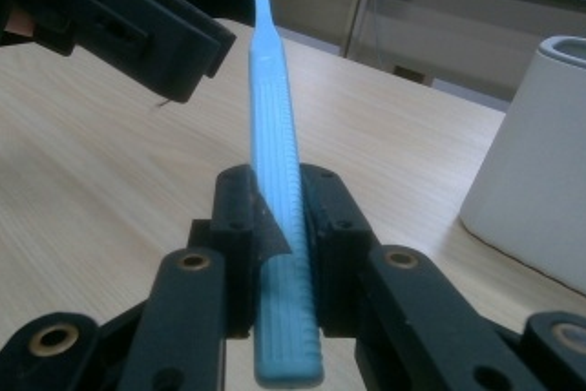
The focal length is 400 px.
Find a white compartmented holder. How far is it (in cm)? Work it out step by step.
Position in the image: (544, 207)
Edge pixels: (543, 42), (543, 271)
Apparent size = 271 − 42 = 229 px
Actual size ≈ 12.2 cm
Distance = focal length × actual size / apparent size = 400 × 12.2 / 229 = 21.3 cm
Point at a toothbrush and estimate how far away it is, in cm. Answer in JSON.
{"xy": [289, 359], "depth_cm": 6.9}
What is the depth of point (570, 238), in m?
0.204
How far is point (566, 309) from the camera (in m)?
0.203
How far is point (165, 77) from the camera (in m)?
0.125
